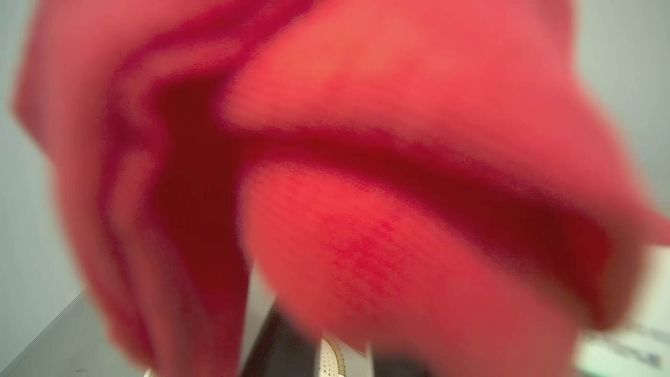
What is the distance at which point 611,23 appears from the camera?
0.477 meters

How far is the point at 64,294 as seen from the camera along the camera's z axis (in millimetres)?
594

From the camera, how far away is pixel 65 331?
596 mm

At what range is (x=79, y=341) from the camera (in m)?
0.584

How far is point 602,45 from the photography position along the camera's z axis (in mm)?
496

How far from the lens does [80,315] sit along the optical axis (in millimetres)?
610

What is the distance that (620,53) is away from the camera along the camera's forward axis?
1.632 feet
